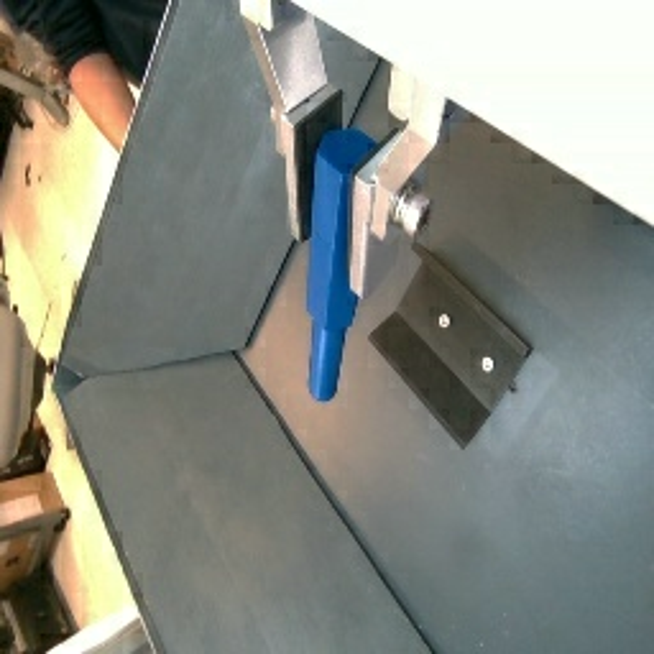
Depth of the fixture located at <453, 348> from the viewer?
38.5 centimeters

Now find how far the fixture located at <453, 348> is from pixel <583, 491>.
13.8 centimeters

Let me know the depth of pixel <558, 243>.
34.6 centimeters

